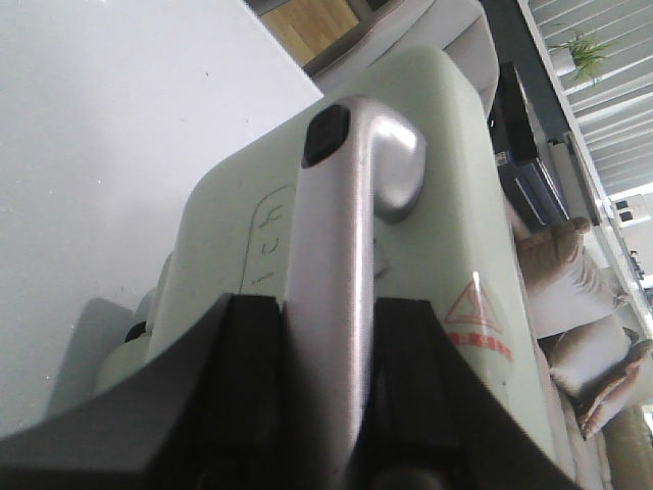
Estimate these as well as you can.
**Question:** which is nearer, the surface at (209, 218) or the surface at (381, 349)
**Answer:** the surface at (381, 349)

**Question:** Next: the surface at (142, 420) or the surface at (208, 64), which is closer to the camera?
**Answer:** the surface at (142, 420)

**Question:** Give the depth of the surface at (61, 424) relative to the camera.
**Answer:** 68 millimetres

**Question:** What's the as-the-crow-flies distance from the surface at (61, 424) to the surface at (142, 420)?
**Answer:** 10 millimetres

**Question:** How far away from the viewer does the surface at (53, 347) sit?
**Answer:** 276 millimetres

